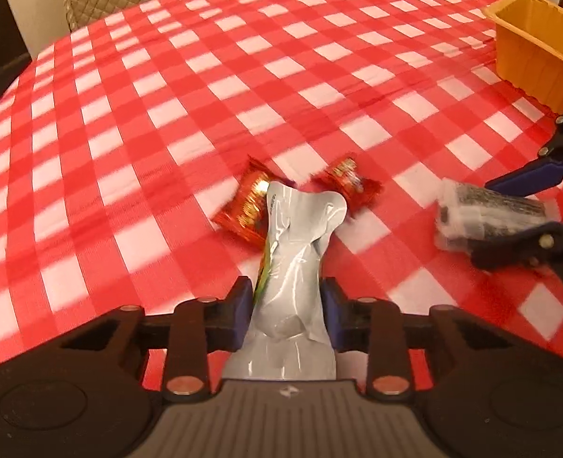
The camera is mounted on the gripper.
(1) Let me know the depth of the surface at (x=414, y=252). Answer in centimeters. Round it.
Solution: 18 centimeters
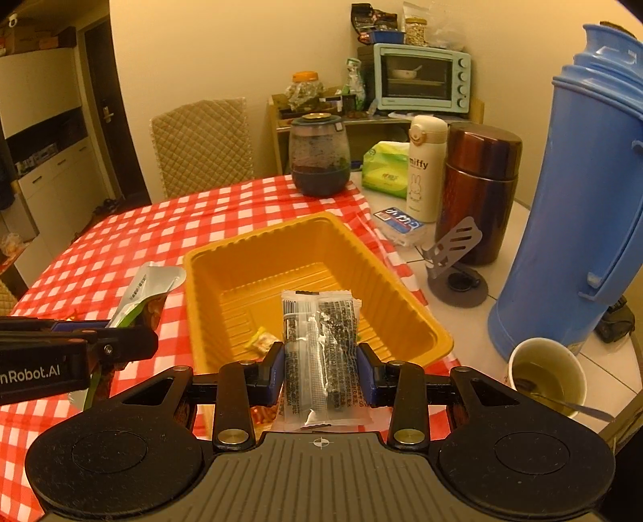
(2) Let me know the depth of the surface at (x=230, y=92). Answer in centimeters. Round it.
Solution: 116 centimeters
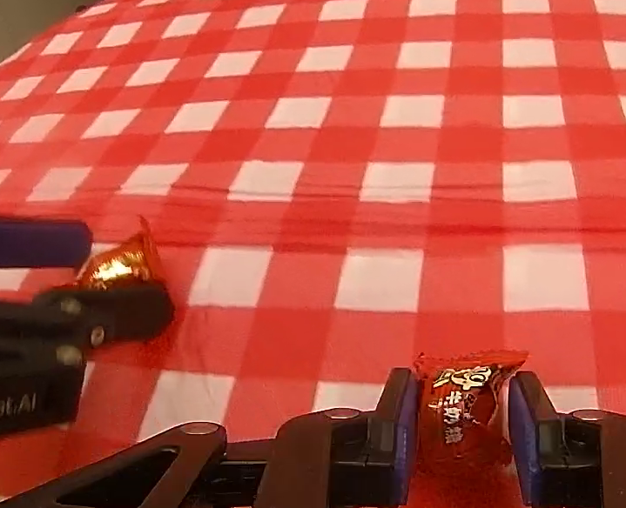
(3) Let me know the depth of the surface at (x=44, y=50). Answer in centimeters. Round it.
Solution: 44 centimeters
